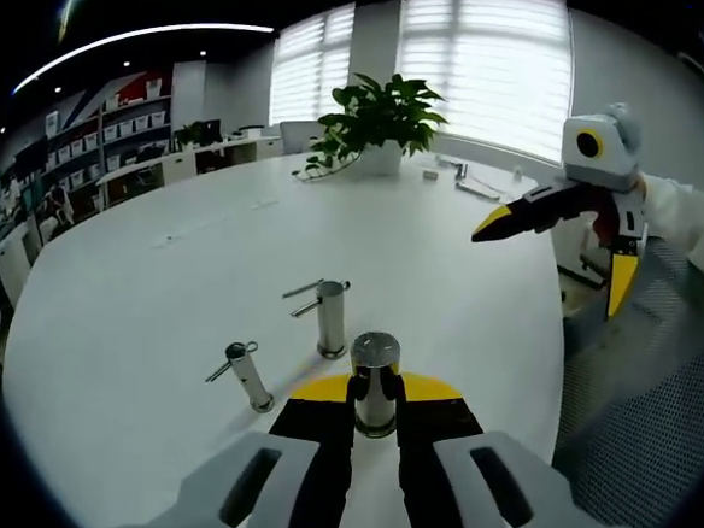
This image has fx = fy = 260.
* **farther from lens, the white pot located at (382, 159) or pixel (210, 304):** The white pot located at (382, 159).
